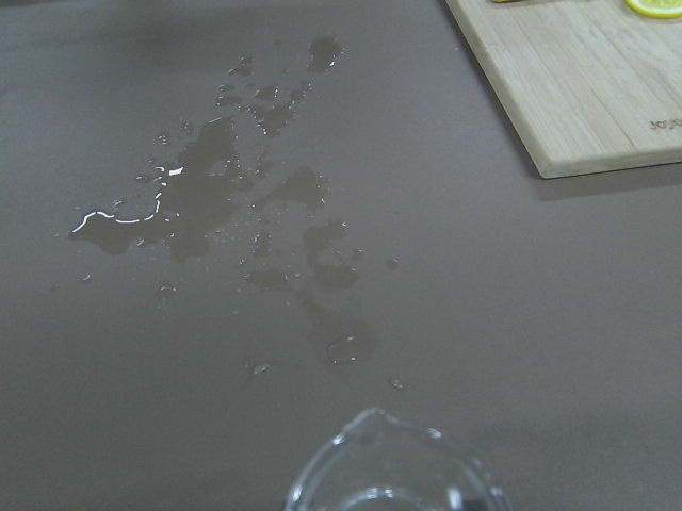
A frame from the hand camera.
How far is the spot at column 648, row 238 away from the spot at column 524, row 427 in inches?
roughly 6.2 inches
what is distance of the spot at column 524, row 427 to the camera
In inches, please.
roughly 9.8 inches
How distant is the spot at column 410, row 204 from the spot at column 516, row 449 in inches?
roughly 6.6 inches
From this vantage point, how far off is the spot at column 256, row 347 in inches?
roughly 11.0 inches
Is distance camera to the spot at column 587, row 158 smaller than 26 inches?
yes
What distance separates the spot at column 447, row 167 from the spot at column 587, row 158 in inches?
roughly 3.7 inches
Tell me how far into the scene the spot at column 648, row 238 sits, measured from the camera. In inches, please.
roughly 12.5 inches
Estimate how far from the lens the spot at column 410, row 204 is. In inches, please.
roughly 13.4 inches
